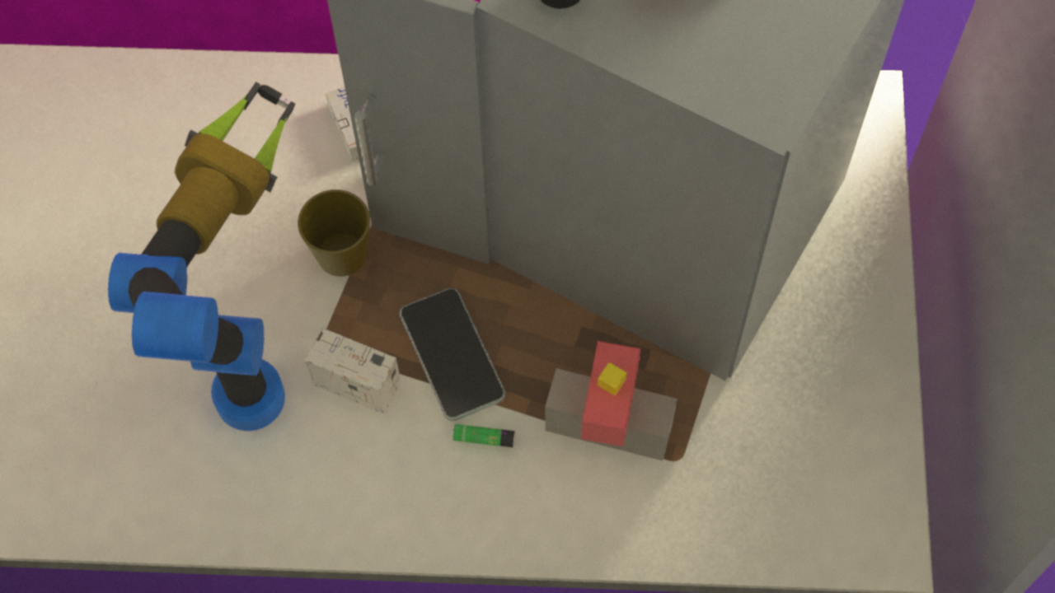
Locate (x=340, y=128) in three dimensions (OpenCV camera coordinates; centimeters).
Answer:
(-21.5, -19.3, 197.5)

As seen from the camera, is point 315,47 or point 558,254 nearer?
point 558,254

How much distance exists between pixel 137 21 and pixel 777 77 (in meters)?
1.37

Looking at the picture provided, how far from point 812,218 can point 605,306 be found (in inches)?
9.56

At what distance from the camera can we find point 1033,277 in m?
1.64

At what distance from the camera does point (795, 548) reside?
1.79 meters

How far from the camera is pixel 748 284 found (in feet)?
5.41

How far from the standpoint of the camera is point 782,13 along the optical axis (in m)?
1.48

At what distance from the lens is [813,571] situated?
1779 millimetres

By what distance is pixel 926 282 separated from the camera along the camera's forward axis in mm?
2129

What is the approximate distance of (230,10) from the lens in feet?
8.25

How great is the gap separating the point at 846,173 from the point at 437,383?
52.6cm

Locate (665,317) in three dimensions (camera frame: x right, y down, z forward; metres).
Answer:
(0.146, 0.022, 1.814)

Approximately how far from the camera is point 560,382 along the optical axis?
1794mm

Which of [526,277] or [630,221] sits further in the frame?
[526,277]

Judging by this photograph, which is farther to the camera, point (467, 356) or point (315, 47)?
point (315, 47)

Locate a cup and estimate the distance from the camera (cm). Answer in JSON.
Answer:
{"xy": [335, 231], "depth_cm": 193.9}

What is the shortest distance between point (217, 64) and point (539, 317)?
1.666 feet
